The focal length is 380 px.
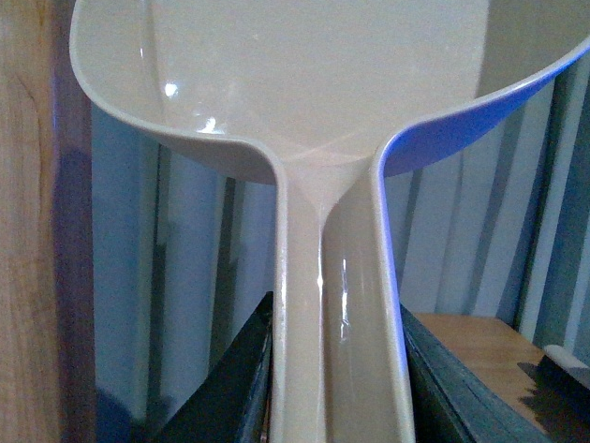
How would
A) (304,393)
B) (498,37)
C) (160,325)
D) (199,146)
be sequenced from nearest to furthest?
(304,393) → (199,146) → (498,37) → (160,325)

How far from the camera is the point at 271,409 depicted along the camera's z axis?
0.244ft

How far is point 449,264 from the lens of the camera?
2.641 ft

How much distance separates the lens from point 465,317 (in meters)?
0.846

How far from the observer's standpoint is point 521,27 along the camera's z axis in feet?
0.535

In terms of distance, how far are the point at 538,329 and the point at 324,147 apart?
898 millimetres

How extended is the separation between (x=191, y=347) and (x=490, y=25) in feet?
2.369

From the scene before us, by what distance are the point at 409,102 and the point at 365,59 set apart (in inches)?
1.28

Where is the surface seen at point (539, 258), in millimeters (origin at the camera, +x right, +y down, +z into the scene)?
(520, 80, 785)

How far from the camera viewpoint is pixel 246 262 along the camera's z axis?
2.405ft

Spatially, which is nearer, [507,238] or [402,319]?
[402,319]

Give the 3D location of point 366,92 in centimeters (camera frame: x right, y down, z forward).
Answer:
(3.5, -6.3, 18.2)

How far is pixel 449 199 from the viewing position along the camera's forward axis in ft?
2.516

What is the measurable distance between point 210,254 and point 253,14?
553 mm

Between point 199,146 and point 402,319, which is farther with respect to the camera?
point 199,146

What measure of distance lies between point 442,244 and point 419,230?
0.062 meters

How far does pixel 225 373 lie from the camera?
70 millimetres

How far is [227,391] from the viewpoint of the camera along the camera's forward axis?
0.066m

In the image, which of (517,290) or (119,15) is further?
(517,290)

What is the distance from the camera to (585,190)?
0.748 m

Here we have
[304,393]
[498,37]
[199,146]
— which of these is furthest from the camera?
[498,37]

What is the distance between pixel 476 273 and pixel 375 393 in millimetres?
833

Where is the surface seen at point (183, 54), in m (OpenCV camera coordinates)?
(-0.061, -0.090, 0.203)
